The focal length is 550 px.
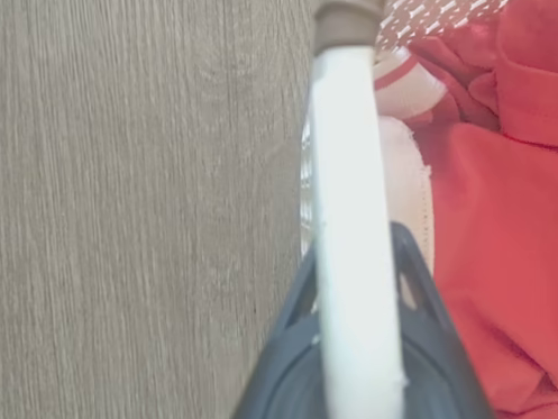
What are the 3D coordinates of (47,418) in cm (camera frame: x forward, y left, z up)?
(31.6, 11.8, -10.8)

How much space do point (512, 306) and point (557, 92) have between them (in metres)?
0.079

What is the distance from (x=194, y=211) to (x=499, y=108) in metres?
0.183

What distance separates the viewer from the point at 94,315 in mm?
315

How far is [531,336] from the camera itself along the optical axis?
182 millimetres

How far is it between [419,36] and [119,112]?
182 millimetres

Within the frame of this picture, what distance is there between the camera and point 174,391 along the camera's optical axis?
321 mm

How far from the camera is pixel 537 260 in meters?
0.186

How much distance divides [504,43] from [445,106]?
0.031 metres

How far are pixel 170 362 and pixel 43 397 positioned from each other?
6.4 centimetres

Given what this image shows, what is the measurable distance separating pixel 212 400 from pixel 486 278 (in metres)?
0.194

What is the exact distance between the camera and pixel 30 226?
0.310 metres

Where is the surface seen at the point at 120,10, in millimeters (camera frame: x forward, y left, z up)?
(309, 85, 109)

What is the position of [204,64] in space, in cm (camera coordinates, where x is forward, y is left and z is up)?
(31.4, 4.1, 8.2)

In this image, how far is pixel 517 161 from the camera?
18.9cm

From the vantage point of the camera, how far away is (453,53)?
192 millimetres

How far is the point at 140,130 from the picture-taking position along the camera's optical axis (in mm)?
313

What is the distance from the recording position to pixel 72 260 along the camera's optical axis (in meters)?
0.313
